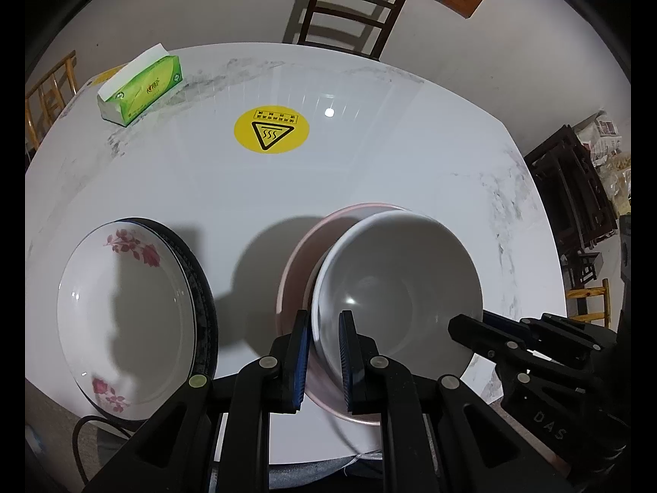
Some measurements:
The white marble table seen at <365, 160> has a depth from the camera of 27.7 cm.
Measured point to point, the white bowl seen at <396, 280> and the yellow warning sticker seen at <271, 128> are 23.6 cm apart.
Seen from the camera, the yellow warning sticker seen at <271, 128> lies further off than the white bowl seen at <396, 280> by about 9.1 cm.
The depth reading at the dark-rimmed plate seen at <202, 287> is 16.1 cm.
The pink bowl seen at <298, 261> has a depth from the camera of 13.3 cm.
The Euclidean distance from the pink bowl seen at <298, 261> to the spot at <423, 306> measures 10.0 cm.
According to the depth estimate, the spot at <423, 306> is 16.3 cm from the camera.
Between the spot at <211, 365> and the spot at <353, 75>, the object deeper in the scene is the spot at <353, 75>.
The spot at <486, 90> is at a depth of 87.6 cm.
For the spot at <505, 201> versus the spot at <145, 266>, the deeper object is the spot at <505, 201>.
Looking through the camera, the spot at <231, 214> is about 21.4 cm away.
